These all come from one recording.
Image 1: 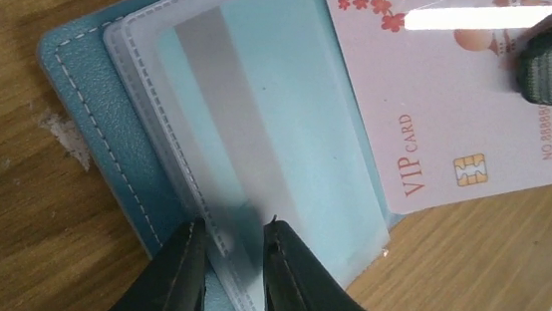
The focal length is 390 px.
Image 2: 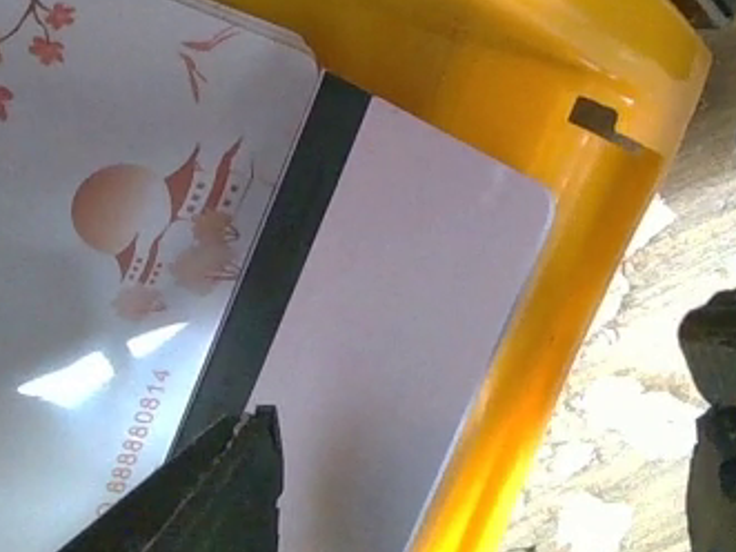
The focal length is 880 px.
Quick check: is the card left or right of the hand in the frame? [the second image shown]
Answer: left
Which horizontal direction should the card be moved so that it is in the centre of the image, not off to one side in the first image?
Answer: left
